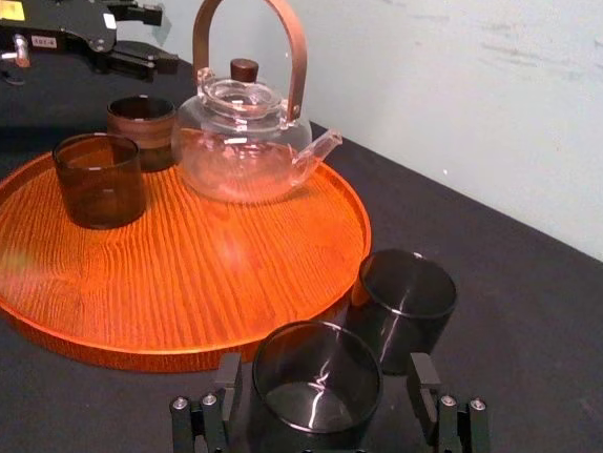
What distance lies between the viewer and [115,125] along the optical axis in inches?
16.43

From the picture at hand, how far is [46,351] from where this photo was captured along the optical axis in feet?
0.852

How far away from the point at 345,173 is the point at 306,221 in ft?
0.428

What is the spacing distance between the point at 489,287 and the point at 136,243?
31.2 cm

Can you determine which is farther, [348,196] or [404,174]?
[404,174]

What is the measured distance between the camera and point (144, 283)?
315 millimetres

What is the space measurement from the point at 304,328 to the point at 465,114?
368 mm

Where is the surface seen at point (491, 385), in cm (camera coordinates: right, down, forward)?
(13.2, 11.0, 27.9)

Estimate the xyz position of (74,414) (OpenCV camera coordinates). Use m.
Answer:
(-0.128, 0.106, 0.229)

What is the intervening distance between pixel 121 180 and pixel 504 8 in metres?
0.410

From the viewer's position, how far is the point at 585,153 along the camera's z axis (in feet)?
1.373

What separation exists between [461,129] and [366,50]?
16.5 centimetres

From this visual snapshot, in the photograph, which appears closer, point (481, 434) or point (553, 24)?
point (481, 434)

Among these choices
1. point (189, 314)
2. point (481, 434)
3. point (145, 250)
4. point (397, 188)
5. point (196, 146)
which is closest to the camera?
point (481, 434)

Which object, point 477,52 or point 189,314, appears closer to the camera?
point 189,314

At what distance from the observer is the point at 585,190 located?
429 millimetres

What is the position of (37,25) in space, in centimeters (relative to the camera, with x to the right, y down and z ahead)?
(-22.7, -17.2, 36.4)

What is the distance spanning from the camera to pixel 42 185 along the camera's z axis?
0.402 metres

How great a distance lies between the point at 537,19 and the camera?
40.9 cm

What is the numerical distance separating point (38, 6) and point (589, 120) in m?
0.529

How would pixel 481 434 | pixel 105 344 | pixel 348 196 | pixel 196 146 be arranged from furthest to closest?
pixel 348 196, pixel 196 146, pixel 105 344, pixel 481 434

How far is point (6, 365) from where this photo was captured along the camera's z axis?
249 mm

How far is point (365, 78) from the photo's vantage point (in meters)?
0.564
